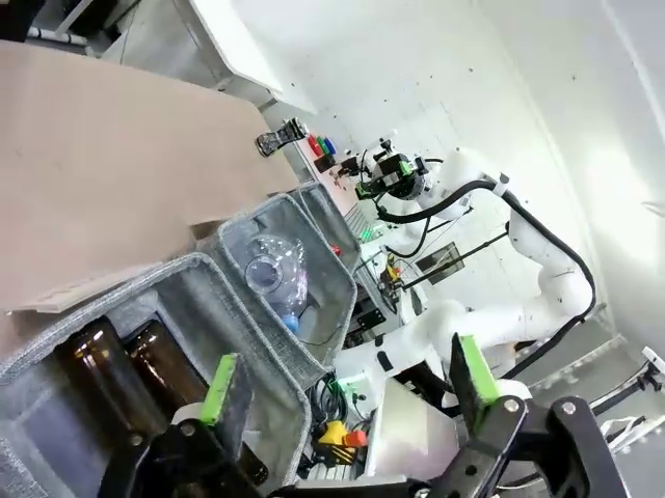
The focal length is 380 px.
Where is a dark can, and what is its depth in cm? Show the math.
Pixel: (282, 138)
Opposite edges: (258, 148), (304, 124)
Size in pixels = sqrt((304 - 258)^2 + (148 - 124)^2) = 52 px
Real size: about 13.0 cm
Distance = focal length * real size / size in pixels = 380 * 13.0 / 52 = 95.0 cm
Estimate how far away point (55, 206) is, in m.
0.294
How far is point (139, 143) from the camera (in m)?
0.466
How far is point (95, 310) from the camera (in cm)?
21.8
